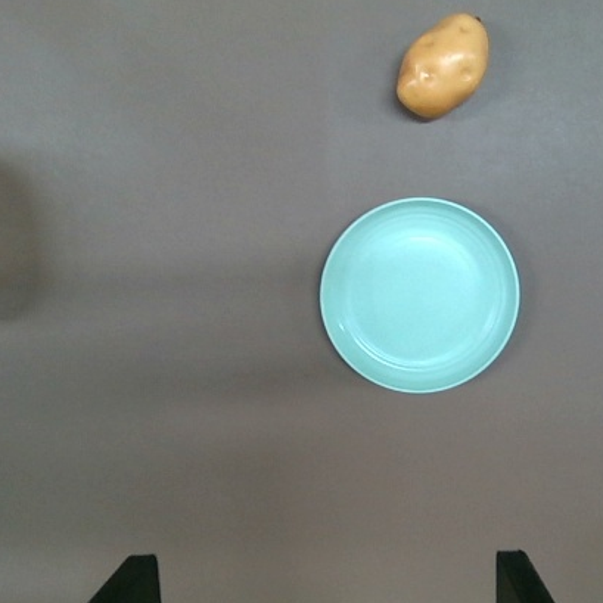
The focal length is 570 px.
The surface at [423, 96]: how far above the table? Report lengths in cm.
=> It's 4.2 cm up.
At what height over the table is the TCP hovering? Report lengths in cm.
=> I'd estimate 44.9 cm.
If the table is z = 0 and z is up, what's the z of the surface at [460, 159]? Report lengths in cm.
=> Its height is 0.0 cm.
